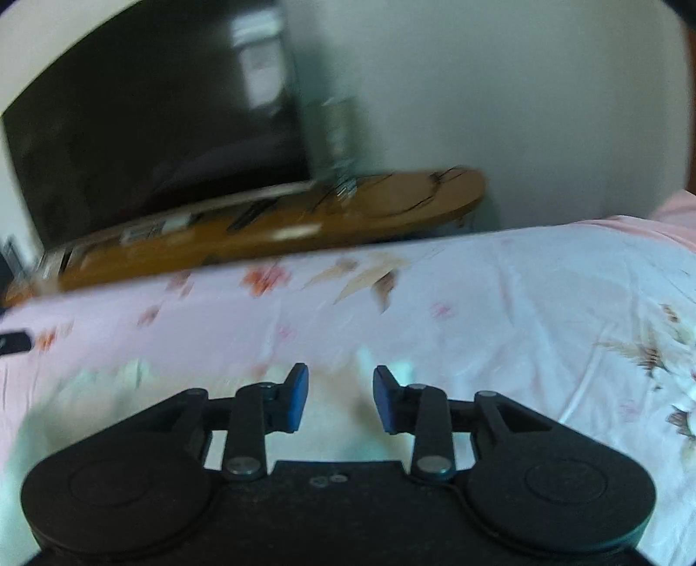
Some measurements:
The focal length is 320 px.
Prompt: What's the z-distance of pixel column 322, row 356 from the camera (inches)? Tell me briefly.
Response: Pixel column 322, row 356 is at a depth of 11.1 in.

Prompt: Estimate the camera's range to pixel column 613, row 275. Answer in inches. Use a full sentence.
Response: Pixel column 613, row 275 appears at a camera distance of 11.6 in.

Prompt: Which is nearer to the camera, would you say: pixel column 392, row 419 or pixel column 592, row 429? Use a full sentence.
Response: Depth-wise, of pixel column 392, row 419 and pixel column 592, row 429, the nearer is pixel column 392, row 419.

